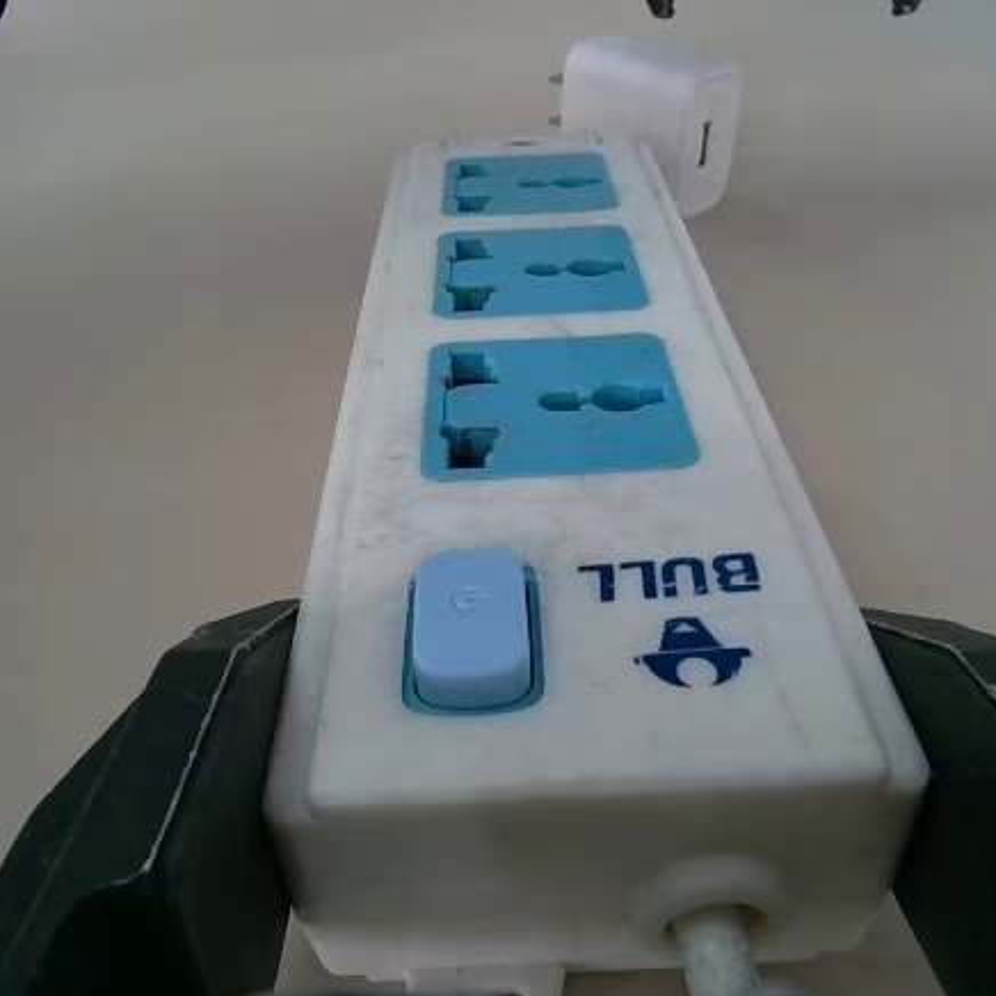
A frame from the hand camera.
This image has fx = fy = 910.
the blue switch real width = 0.5 inches
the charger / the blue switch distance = 7.3 inches
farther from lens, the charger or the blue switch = The charger
